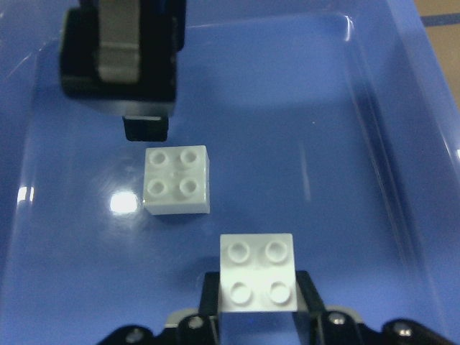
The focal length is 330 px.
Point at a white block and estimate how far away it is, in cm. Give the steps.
Pixel: (257, 267)
Opposite edges: (257, 234), (258, 311)
Apparent span = sqrt((258 - 257)**2 + (311 - 234)**2) = 77 px
Real span ~ 3.1 cm
Depth = focal length * real span / apparent span = 330 * 3.1 / 77 = 13.3 cm
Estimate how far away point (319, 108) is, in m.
0.205
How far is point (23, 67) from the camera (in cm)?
21.6
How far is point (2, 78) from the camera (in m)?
0.201
